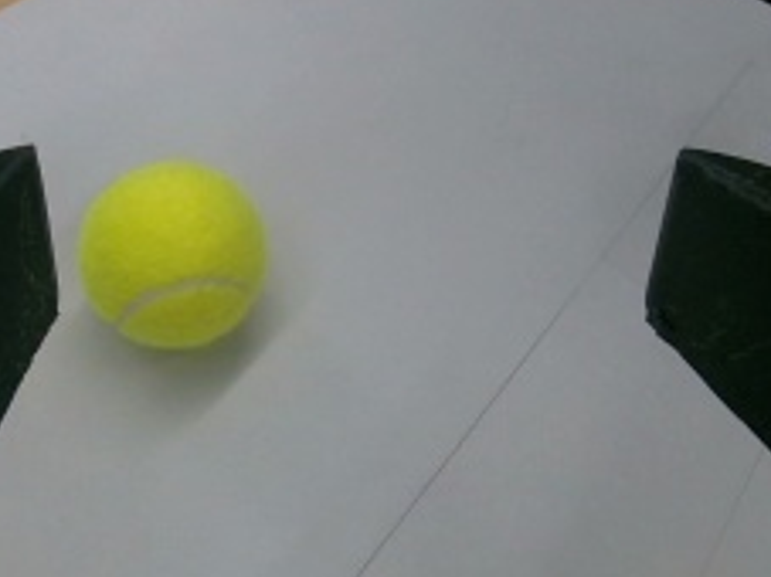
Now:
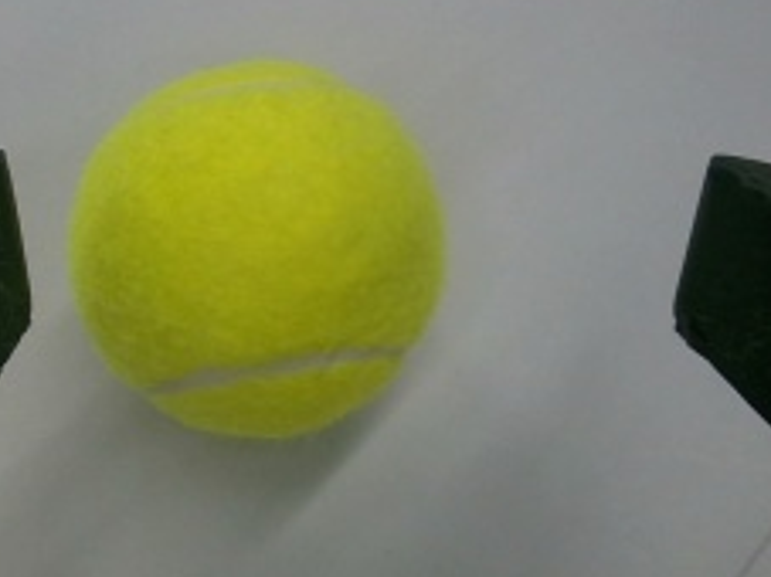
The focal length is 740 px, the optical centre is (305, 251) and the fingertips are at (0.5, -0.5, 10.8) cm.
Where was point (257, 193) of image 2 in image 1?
[163, 209]
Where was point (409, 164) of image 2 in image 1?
[237, 198]
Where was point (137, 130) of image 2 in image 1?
[109, 192]
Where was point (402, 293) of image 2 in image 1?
[236, 252]
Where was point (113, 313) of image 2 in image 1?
[102, 273]
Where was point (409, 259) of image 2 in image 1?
[239, 238]
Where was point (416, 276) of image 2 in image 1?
[244, 246]
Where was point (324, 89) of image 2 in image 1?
[194, 167]
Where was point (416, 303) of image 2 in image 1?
[245, 258]
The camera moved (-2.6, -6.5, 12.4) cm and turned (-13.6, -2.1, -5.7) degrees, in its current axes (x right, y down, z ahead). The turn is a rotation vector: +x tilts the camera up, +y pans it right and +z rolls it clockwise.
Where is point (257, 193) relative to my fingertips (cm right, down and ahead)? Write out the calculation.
Match in image 1: (163, 209)
Lens distortion: small
Without the rotation = (163, 209) rotated by (13.6, 2.1, 5.7) degrees = (199, 15)
Disparity in y = 15 - 193 = -178 px
Pixels from centre = 15 - 251 = -236 px
Depth = (focal length * move down - pixels from centre * move ahead) / disparity = (740 * (-6.5) - (-236) * 12.4) / (-178) = (-4810 - (-2926.4)) / (-178) = -1883.6 / (-178) = 10.6 cm
Right of the camera = (x - centre x) * depth / focal length = (257 - 305) * 10.6 / 740 = -0.7 cm
Down from the camera = (y - centre y) * depth / focal length = (193 - 251) * 10.6 / 740 = -0.8 cm
From the fingertips = (right, down, depth) - fingertips = (-0.7, -0.8, 10.6) - (0.5, -0.5, 10.8) = (-1.2, -0.3, -0.2) cm
Between the fingers? yes
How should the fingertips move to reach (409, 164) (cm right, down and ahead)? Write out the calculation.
Match in image 1: (237, 198)
Lens distortion: small
Without the rotation = (237, 198) rotated by (13.6, 2.1, 5.7) degrees = (277, 10)
Disparity in y = 10 - 164 = -154 px
Pixels from centre = 10 - 251 = -241 px
Depth = (focal length * move down - pixels from centre * move ahead) / disparity = (740 * (-6.5) - (-241) * 12.4) / (-154) = (-4810 - (-2988.4)) / (-154) = -1821.6 / (-154) = 11.8 cm
Right of the camera = (x - centre x) * depth / focal length = (409 - 305) * 11.8 / 740 = 1.7 cm
Down from the camera = (y - centre y) * depth / focal length = (164 - 251) * 11.8 / 740 = -1.4 cm
From the fingertips = (right, down, depth) - fingertips = (1.7, -1.4, 11.8) - (0.5, -0.5, 10.8) = (1.2, -0.9, 1.0) cm
Between the fingers? maybe
